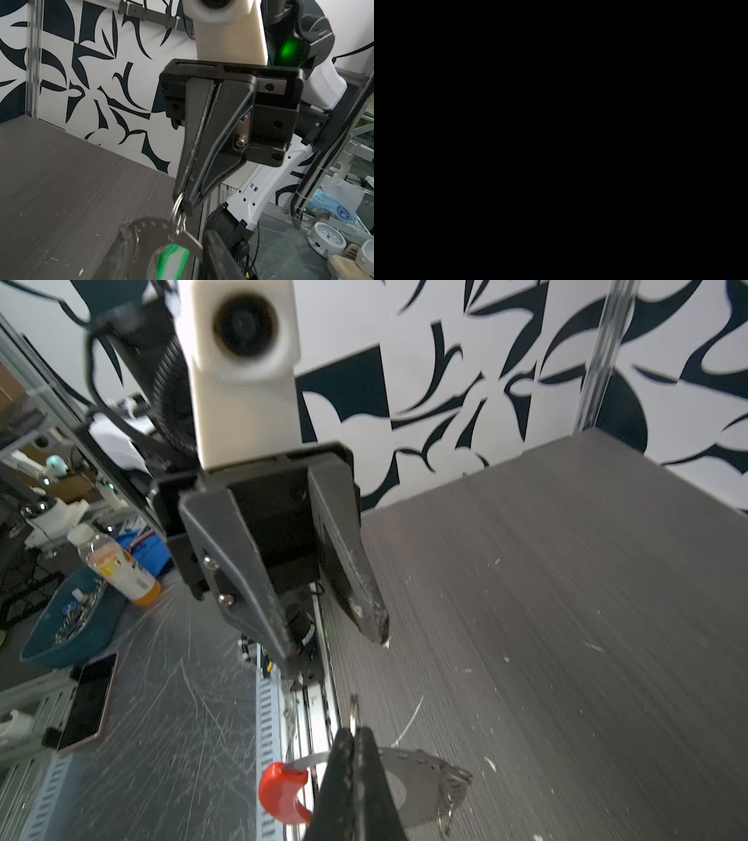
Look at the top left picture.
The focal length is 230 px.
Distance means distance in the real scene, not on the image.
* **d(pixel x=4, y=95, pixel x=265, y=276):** 92.7 cm
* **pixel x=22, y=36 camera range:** 69.1 cm
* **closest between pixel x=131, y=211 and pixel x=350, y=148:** Pixel x=131, y=211
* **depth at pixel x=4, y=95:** 70.4 cm
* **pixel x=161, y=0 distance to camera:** 63.3 cm
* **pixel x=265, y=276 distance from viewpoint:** 57.2 cm
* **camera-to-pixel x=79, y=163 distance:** 67.6 cm
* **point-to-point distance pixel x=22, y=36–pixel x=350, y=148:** 108.1 cm
